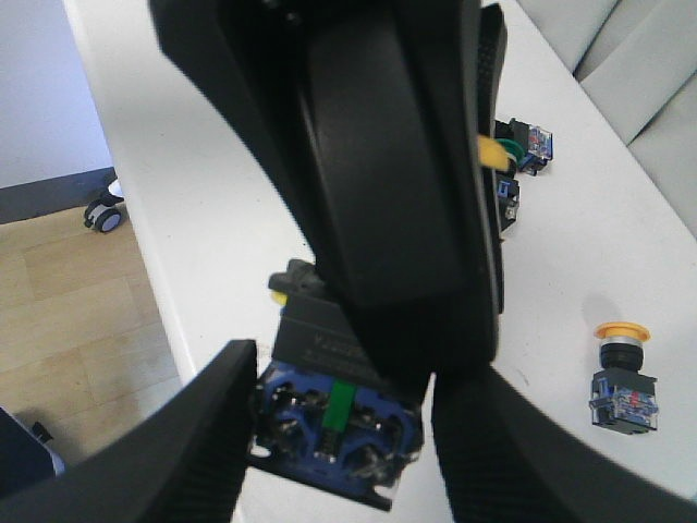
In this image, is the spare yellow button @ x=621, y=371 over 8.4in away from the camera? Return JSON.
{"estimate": true}
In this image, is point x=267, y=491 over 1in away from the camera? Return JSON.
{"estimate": true}
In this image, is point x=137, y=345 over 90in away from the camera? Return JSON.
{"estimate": false}
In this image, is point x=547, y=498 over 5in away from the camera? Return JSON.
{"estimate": false}
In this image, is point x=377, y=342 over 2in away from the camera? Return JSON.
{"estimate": true}
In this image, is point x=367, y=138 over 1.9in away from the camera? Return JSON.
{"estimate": true}
